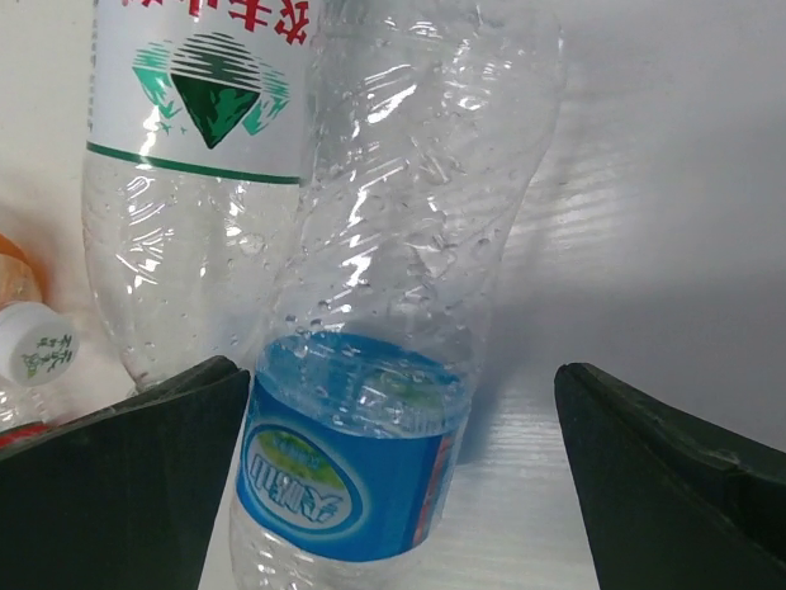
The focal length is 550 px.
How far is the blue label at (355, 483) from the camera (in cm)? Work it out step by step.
Actual size ~ 5.4 cm
Opposite edges: (241, 456), (439, 504)
Apparent size = sqrt((439 - 241)**2 + (504 - 456)**2) = 204 px
Distance = focal length * actual size / apparent size = 550 * 5.4 / 204 = 14.6 cm
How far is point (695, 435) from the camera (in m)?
0.091
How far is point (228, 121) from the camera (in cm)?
14.0
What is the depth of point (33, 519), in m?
0.067
